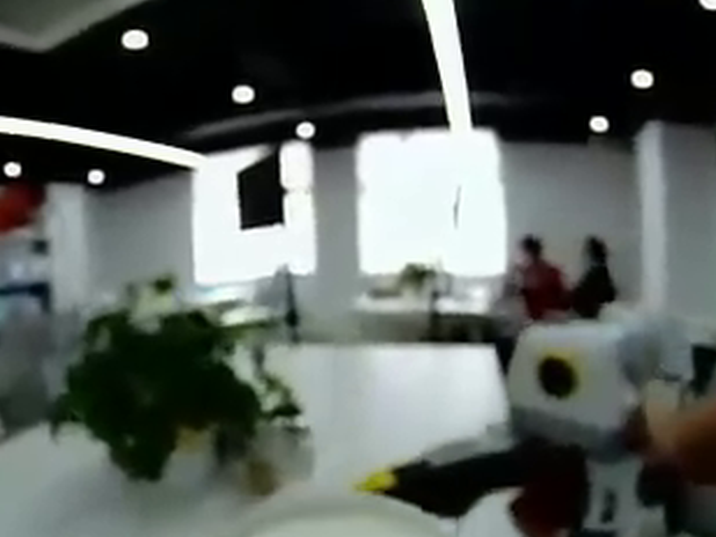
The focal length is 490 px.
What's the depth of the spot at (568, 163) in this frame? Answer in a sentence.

Judging by eye, the spot at (568, 163) is 517 cm from the camera.

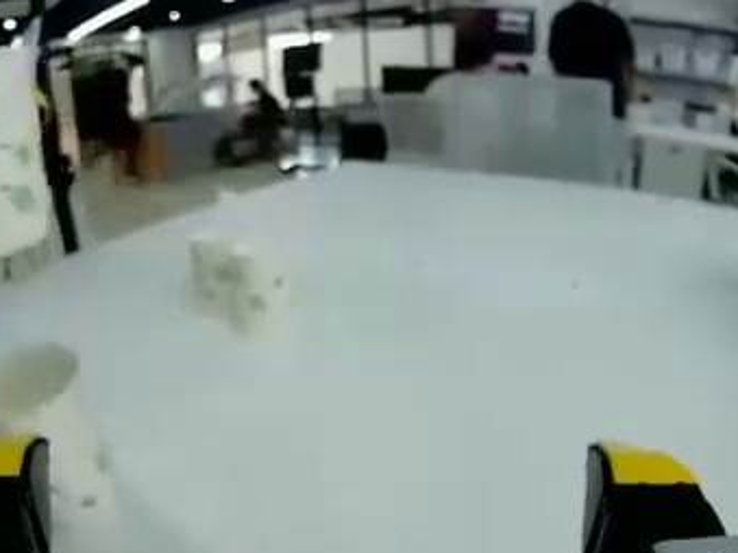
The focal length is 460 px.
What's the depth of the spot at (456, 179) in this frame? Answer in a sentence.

Judging by eye, the spot at (456, 179) is 107 cm from the camera.

